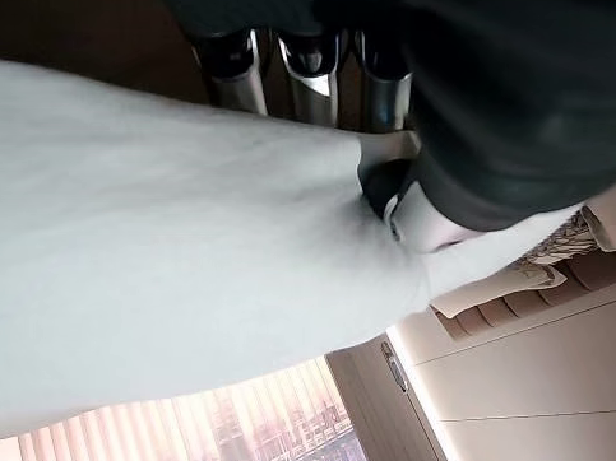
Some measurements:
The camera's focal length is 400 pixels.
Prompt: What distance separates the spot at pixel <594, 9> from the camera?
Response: 0.079m.

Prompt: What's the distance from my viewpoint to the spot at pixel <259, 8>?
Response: 0.114m.

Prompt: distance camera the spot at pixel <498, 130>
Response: 0.098m.

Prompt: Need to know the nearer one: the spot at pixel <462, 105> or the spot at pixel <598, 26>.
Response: The spot at pixel <598, 26>.

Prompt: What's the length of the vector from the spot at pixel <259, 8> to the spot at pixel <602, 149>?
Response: 0.095m.

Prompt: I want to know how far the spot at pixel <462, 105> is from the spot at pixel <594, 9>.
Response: 0.030m.

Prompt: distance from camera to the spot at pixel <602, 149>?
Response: 0.091m.

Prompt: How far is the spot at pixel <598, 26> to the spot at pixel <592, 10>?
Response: 0.009m.

